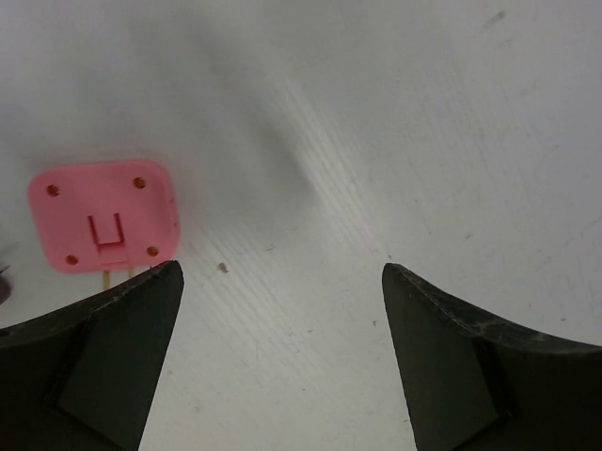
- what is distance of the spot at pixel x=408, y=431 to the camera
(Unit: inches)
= 11.1
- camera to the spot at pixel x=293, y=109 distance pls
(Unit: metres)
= 0.193
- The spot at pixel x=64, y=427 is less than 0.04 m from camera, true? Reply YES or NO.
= NO
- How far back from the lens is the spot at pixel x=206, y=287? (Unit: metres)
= 0.219
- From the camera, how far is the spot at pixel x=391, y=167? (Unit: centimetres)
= 21.1
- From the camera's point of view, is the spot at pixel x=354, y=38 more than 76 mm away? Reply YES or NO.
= YES
